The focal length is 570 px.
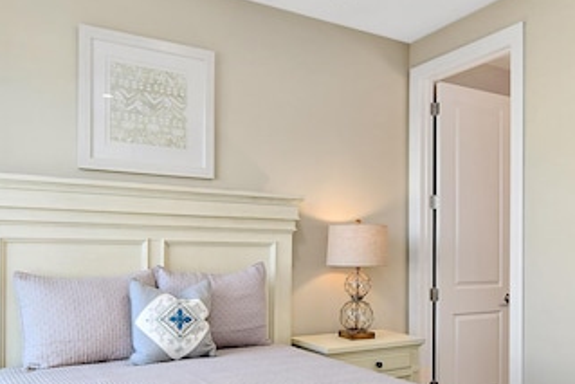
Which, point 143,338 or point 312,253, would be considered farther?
point 312,253

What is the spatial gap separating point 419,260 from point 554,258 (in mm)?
994

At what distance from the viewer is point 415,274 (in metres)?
3.63

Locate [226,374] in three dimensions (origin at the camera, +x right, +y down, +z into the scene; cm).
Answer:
(-22, 67, 202)

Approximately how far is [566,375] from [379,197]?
1.53 m

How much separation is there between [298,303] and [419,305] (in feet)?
2.79

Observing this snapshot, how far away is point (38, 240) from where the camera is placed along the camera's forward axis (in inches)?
99.7

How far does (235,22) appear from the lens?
3242 mm

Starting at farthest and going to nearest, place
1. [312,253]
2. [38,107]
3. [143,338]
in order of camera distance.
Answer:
[312,253] > [38,107] > [143,338]

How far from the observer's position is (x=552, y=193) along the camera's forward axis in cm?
280

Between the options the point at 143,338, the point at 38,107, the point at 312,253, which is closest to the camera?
the point at 143,338

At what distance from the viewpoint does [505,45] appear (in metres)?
3.14

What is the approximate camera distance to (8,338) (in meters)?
2.41

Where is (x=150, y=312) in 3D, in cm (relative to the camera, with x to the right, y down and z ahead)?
(-56, 50, 232)

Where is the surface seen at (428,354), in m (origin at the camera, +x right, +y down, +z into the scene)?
(0.91, 1.05, 3.52)

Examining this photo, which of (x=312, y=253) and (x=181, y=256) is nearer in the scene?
(x=181, y=256)

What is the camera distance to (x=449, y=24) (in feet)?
11.6

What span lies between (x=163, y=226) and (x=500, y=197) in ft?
7.70

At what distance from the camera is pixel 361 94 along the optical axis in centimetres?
363

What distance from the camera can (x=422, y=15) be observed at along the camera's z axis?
11.2 ft

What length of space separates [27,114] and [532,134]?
96.6 inches

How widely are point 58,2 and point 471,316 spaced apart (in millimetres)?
2949
